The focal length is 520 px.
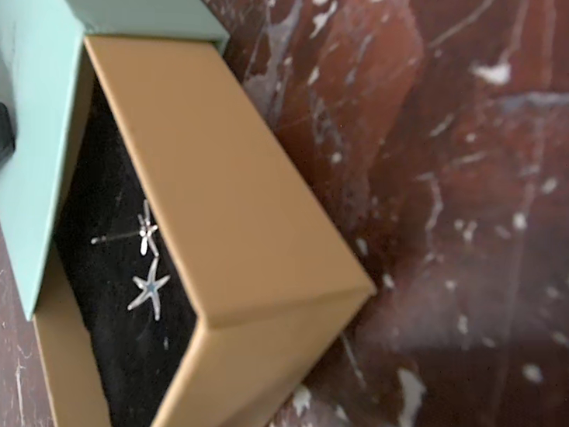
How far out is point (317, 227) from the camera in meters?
0.089

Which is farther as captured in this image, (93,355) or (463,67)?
(93,355)

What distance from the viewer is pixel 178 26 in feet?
0.359

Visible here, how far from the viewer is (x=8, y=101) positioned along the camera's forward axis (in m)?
0.145

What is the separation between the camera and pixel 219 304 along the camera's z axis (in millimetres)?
70

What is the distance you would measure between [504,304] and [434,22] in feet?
0.126

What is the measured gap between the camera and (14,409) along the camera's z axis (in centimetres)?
34.8

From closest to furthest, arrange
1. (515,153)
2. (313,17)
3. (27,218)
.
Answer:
(515,153), (313,17), (27,218)

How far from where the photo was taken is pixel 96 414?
0.140m

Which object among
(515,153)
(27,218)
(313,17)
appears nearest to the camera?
(515,153)

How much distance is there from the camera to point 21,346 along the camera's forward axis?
0.315 metres

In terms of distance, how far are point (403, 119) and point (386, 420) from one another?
1.88 inches

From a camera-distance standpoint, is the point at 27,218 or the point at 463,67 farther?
the point at 27,218

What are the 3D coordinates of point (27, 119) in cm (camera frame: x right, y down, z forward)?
(-6.9, -2.4, 13.1)

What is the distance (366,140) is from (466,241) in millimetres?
22

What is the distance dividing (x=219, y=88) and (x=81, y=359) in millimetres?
89

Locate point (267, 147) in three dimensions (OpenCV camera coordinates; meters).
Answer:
(-0.004, -0.011, 0.097)

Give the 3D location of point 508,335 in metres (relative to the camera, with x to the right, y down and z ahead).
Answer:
(0.029, 0.015, 0.077)

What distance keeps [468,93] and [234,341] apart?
0.046m

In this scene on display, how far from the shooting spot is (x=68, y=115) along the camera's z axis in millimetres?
107

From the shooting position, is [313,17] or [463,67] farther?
[313,17]

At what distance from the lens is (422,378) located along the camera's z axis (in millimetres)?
89

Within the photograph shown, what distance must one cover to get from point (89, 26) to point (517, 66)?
0.243 ft
